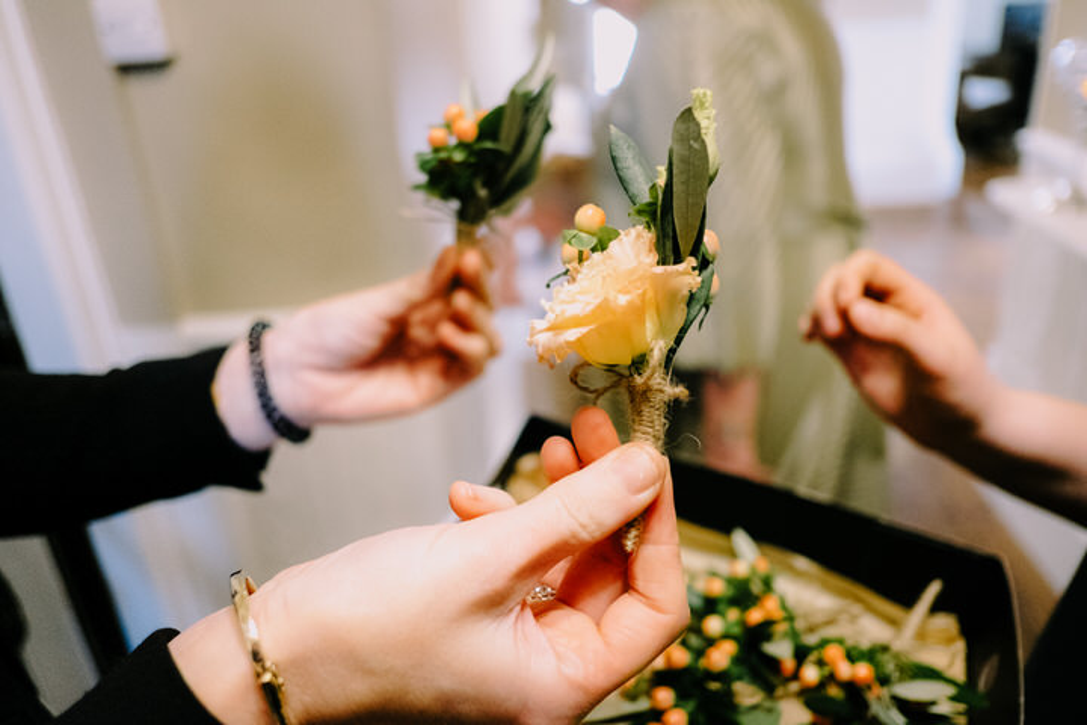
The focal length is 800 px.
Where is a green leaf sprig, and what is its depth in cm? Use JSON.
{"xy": [671, 201], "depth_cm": 21.5}
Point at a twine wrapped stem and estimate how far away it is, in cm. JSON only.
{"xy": [642, 411], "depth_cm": 23.9}
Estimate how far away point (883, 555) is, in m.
0.356
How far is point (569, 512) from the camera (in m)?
0.234
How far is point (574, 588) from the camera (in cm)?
27.1
